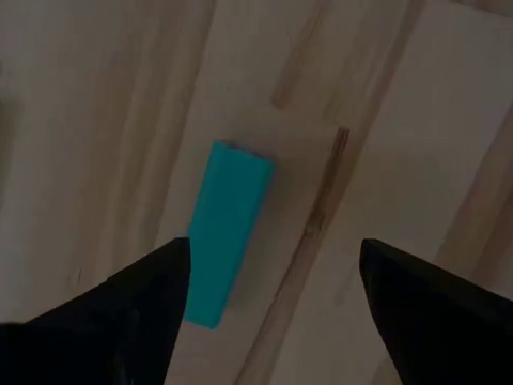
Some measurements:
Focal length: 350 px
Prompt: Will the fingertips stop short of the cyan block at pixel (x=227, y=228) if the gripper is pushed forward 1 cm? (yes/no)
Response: yes

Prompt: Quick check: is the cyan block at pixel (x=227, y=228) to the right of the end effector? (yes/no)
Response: no

